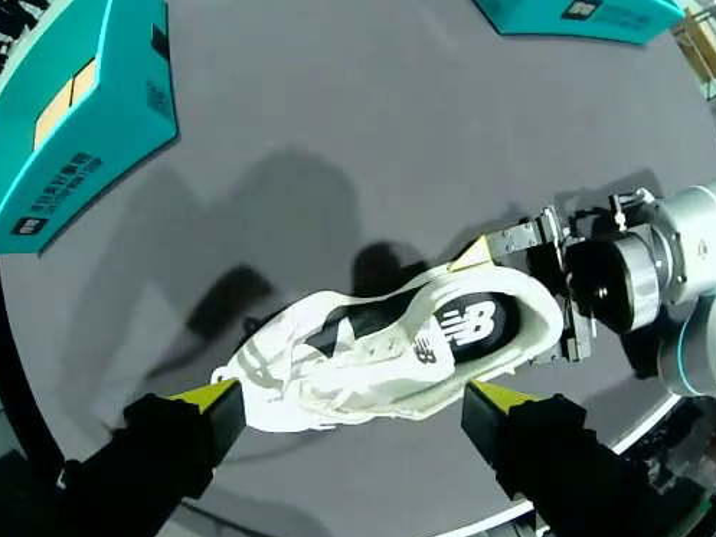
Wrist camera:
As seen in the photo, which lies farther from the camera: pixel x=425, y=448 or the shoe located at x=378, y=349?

pixel x=425, y=448

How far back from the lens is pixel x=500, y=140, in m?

about 0.269 m

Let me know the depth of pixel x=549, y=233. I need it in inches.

about 8.3 in

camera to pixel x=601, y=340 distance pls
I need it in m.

about 0.277 m

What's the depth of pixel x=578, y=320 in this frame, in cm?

about 19.8 cm

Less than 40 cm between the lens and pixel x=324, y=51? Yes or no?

yes

